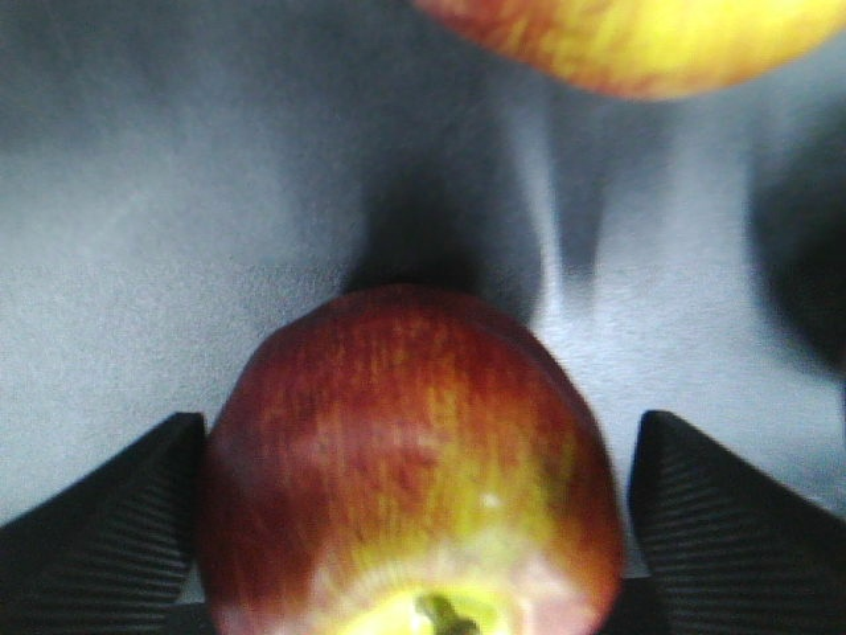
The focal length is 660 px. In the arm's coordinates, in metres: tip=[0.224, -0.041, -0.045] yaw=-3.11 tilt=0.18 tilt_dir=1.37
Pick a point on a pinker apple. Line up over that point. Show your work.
Pinker apple: at (406, 475)
Where the gripper would land: (424, 344)
Error right in the picture ≈ -0.001 m
Error up in the picture ≈ 0.024 m (measured in the arm's xy plane; from this camera angle, the point appears below the landing spot)
Picture right, in the arm's axes = (cos(yaw), sin(yaw)) = (cos(-3.11), sin(-3.11)) = (-1.000, -0.032)
Picture up, in the arm's axes = (-sin(yaw), cos(yaw)) = (0.032, -1.000)
Move = error right × picture right + error up × picture up = -0.001 × (-1.000, -0.032) + 0.024 × (0.032, -1.000) = (0.002, -0.024) m
New position = tip + move = (0.224, -0.041) + (0.002, -0.024) = (0.226, -0.065) m
Length of the move = √(0.002² + (-0.024)²) = 0.024 m
Lined up to begin with (within 0.02 m)? 0.024 ≥ 0.02, so no
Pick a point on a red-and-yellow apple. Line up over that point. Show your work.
Red-and-yellow apple: at (639, 49)
Where the gripper would land: (424, 344)
Error right in the picture ≈ 0.022 m
Error up in the picture ≈ 0.075 m
Picture right, in the arm's axes = (cos(yaw), sin(yaw)) = (cos(-3.11), sin(-3.11)) = (-1.000, -0.032)
Picture up, in the arm's axes = (-sin(yaw), cos(yaw)) = (0.032, -1.000)
Move = error right × picture right + error up × picture up = 0.022 × (-1.000, -0.032) + 0.075 × (0.032, -1.000) = (-0.020, -0.076) m
New position = tip + move = (0.224, -0.041) + (-0.020, -0.076) = (0.204, -0.117) m
Length of the move = √((-0.020)² + (-0.076)²) = 0.079 m
Lined up to begin with (within 0.02 m)? 0.079 ≥ 0.02, so no
